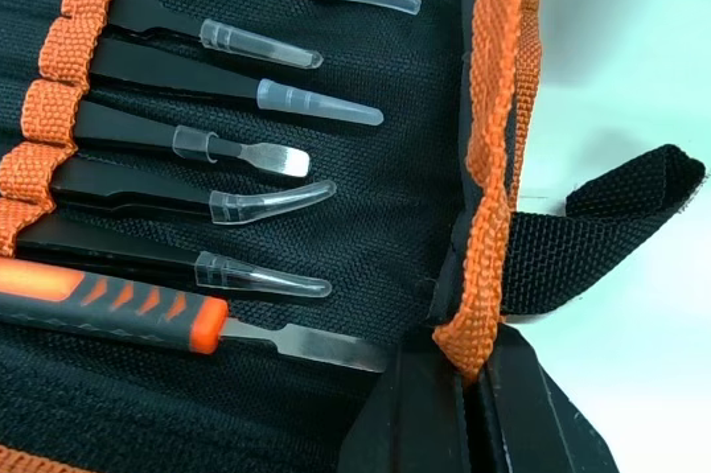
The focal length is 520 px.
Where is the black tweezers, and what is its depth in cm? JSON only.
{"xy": [93, 185], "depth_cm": 10.2}
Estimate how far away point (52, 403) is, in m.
0.086
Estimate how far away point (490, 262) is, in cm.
7.4
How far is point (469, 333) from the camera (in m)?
0.070
